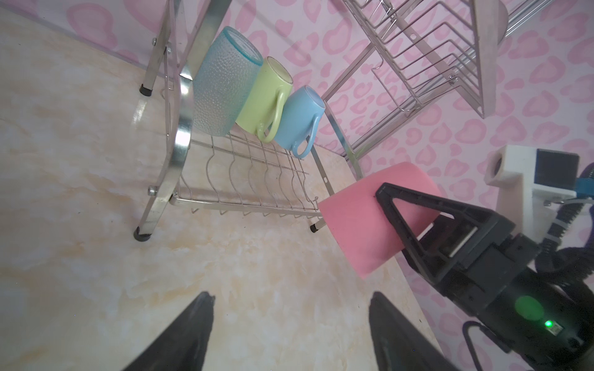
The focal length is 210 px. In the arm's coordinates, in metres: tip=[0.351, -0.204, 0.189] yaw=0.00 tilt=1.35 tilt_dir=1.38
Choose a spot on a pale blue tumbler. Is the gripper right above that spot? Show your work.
Pale blue tumbler: pixel (230, 68)
Where the gripper would land: (157, 362)
Error right in the image: about -0.068 m (measured parallel to the ground, though from here the point appears right of the landing spot)
Error up in the image: about 0.240 m
Image right, in the arm's axes = (cos(yaw), sin(yaw)) = (cos(0.00), sin(0.00)) = (1.000, 0.000)
Image up, in the arm's axes = (-sin(yaw), cos(yaw)) = (0.000, 1.000)
Move = error right * image right + error up * image up = -0.068 * (1.000, 0.000) + 0.240 * (0.000, 1.000) = (-0.068, 0.240) m
Goal = tip + move = (0.351, -0.204) + (-0.068, 0.240) = (0.283, 0.036) m
Distance to move = sqrt((-0.068)^2 + 0.240^2) = 0.249 m
Lined up (within 0.02 m)? 0.249 >= 0.02, so no
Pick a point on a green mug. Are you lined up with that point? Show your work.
Green mug: pixel (258, 117)
Where the gripper would land: (157, 362)
Error right in the image: about 0.005 m
Error up in the image: about 0.297 m
Image right, in the arm's axes = (cos(yaw), sin(yaw)) = (cos(0.00), sin(0.00)) = (1.000, 0.000)
Image up, in the arm's axes = (-sin(yaw), cos(yaw)) = (0.000, 1.000)
Move = error right * image right + error up * image up = 0.005 * (1.000, 0.000) + 0.297 * (0.000, 1.000) = (0.005, 0.297) m
Goal = tip + move = (0.351, -0.204) + (0.005, 0.297) = (0.356, 0.093) m
Distance to move = sqrt(0.005^2 + 0.297^2) = 0.297 m
Lined up (within 0.02 m)? 0.297 >= 0.02, so no
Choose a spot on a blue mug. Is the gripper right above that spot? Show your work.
Blue mug: pixel (304, 108)
Where the gripper would land: (157, 362)
Error right in the image: about 0.068 m
Error up in the image: about 0.336 m
Image right, in the arm's axes = (cos(yaw), sin(yaw)) = (cos(0.00), sin(0.00)) = (1.000, 0.000)
Image up, in the arm's axes = (-sin(yaw), cos(yaw)) = (0.000, 1.000)
Move = error right * image right + error up * image up = 0.068 * (1.000, 0.000) + 0.336 * (0.000, 1.000) = (0.068, 0.336) m
Goal = tip + move = (0.351, -0.204) + (0.068, 0.336) = (0.419, 0.132) m
Distance to move = sqrt(0.068^2 + 0.336^2) = 0.343 m
Lined up (within 0.02 m)? 0.343 >= 0.02, so no
